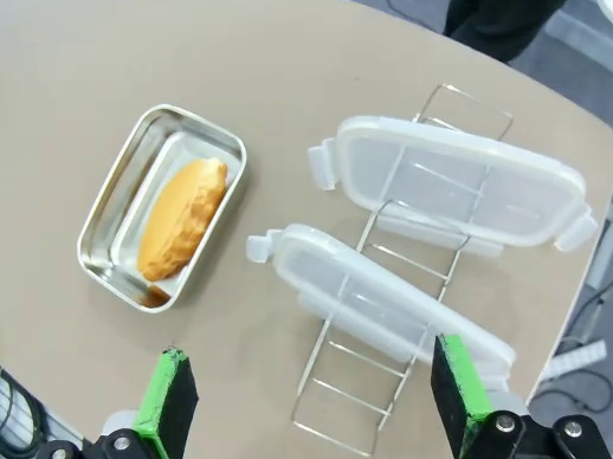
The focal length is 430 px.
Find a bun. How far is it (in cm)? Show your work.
Location: (182, 218)
Endpoints: (147, 280), (212, 157)
Size in pixels = sqrt((212 - 147)**2 + (280 - 157)**2) = 139 px
Real size ~ 14.2 cm
Distance = focal length * real size / size in pixels = 430 * 14.2 / 139 = 43.9 cm
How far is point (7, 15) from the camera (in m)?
0.590
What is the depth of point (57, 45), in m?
0.540
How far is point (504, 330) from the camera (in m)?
0.394
